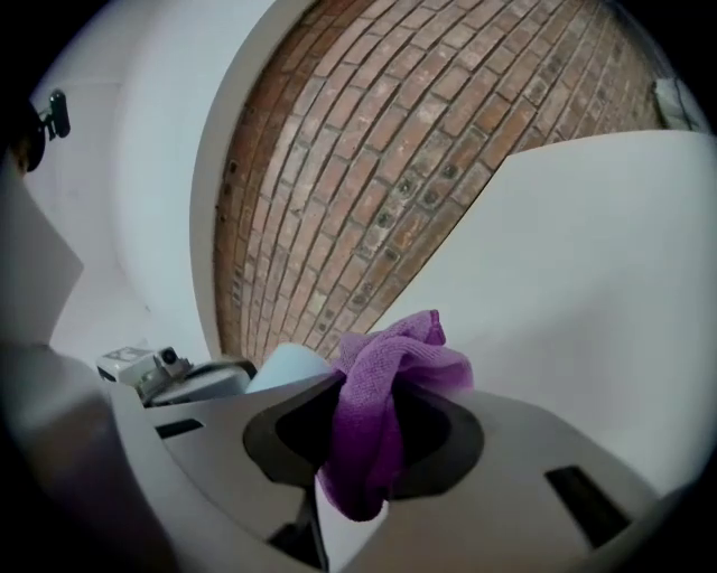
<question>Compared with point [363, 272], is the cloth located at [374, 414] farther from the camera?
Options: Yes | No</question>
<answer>No</answer>
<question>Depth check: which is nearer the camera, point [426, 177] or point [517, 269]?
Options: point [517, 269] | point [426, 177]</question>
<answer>point [517, 269]</answer>
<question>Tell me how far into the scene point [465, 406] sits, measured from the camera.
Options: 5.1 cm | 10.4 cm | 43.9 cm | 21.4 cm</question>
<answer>5.1 cm</answer>
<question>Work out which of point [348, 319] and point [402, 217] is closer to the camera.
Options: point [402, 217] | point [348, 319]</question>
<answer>point [402, 217]</answer>
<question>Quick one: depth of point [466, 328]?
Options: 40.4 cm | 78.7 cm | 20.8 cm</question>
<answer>20.8 cm</answer>
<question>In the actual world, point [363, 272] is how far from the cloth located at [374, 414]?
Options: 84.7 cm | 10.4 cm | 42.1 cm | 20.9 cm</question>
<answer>42.1 cm</answer>
